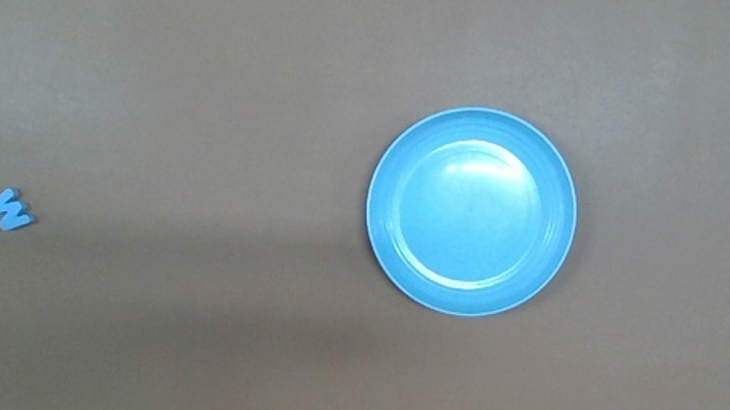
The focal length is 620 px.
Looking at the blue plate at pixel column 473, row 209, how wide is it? around 19.7 centimetres
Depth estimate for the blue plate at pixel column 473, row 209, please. around 60.2 centimetres
